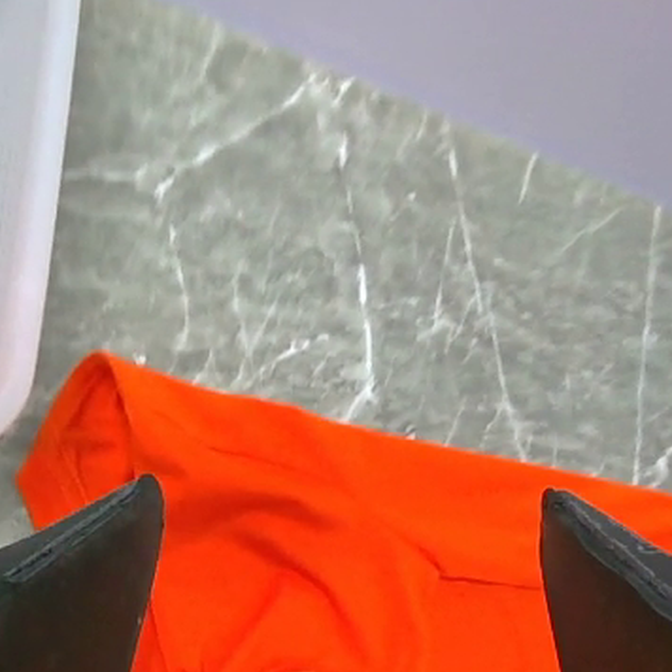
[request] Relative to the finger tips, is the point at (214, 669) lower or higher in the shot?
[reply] lower
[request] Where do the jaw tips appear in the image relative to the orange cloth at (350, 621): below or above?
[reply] above
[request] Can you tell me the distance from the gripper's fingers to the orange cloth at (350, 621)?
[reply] 0.278 m
